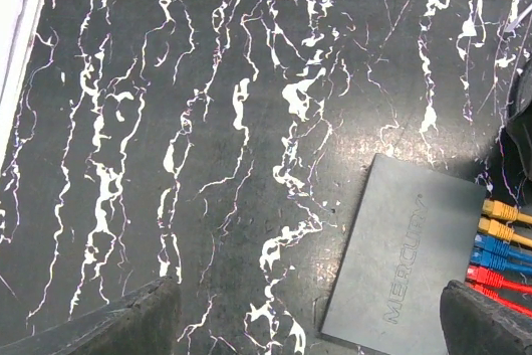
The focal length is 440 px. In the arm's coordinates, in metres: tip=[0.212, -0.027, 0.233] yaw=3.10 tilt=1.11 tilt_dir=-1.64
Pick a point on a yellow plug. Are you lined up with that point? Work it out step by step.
Yellow plug: pixel (497, 209)
Going straight down, the gripper lands at: (302, 317)
Gap right in the image ≈ 0.166 m
Gap up in the image ≈ 0.090 m
Image right, in the arm's axes = (cos(yaw), sin(yaw)) = (cos(3.10), sin(3.10)) = (-0.999, 0.042)
Image up, in the arm's axes = (-sin(yaw), cos(yaw)) = (-0.042, -0.999)
Move = gap right × image right + gap up × image up = 0.166 × (-0.999, 0.042) + 0.090 × (-0.042, -0.999) = (-0.170, -0.083) m
Goal = tip + move = (0.212, -0.027) + (-0.170, -0.083) = (0.042, -0.110) m
Distance to move = √((-0.170)² + (-0.083)²) = 0.189 m
Lined up (within 0.02 m)? 0.189 ≥ 0.02, so no
